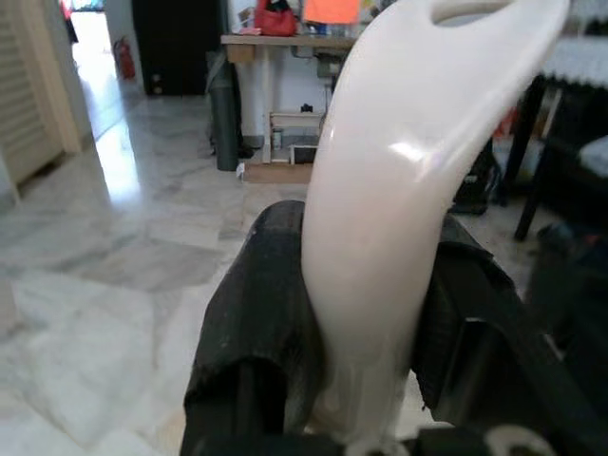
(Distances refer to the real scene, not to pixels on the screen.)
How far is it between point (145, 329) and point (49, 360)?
9.42 inches

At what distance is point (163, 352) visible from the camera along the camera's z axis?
103.7 centimetres

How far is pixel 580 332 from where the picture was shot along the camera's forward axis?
2.884ft

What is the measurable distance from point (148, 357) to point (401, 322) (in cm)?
110.8

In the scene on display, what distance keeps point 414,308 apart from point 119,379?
108.9 centimetres

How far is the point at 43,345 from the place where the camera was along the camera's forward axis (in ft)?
3.436

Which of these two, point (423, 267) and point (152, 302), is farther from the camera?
point (152, 302)

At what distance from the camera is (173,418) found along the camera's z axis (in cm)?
88.3

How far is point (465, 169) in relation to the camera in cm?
6.5

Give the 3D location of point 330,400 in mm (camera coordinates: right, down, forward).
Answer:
(5, 32, 70)

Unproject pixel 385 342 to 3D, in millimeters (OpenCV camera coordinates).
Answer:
(13, 19, 63)

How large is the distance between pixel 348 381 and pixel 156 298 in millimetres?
1272

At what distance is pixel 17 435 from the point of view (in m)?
0.848

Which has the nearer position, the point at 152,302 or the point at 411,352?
the point at 411,352

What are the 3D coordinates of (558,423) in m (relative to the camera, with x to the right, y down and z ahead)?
(0.041, 0.033, 0.063)

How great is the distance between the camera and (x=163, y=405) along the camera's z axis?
35.84 inches

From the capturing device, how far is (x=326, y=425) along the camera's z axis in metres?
0.074

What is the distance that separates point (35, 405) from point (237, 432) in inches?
43.78

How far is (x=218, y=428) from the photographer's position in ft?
0.214

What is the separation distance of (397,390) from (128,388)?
41.26 inches
